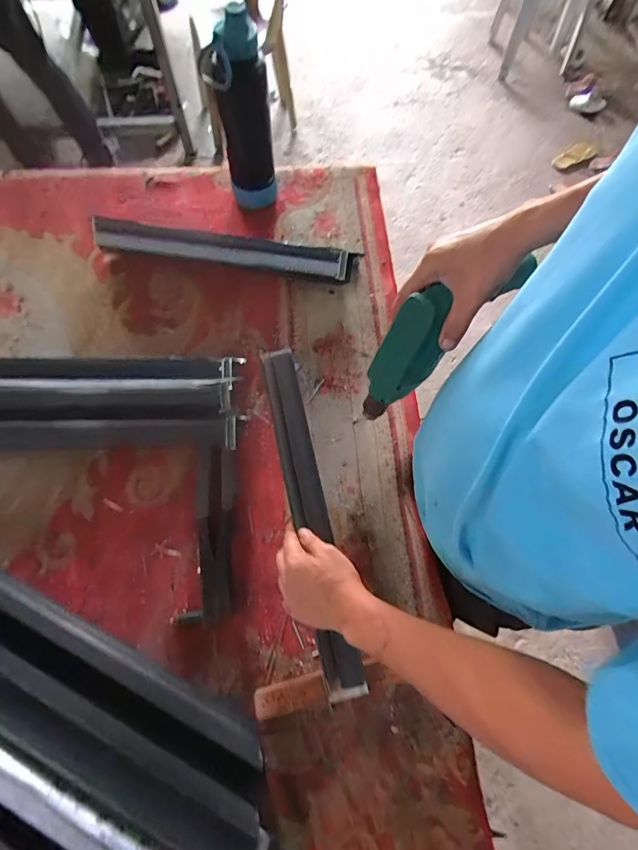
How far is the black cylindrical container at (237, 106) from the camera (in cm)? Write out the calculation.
Edge pixels: (223, 9), (273, 204)
Real size ≈ 36.4 cm
Size in the image = √((273 − 223)² + (204 − 9)²) = 201 px
Focal length ≈ 410 px
Depth = focal length × real size ÷ size in the image = 410 × 36.4 ÷ 201 = 74.2 cm
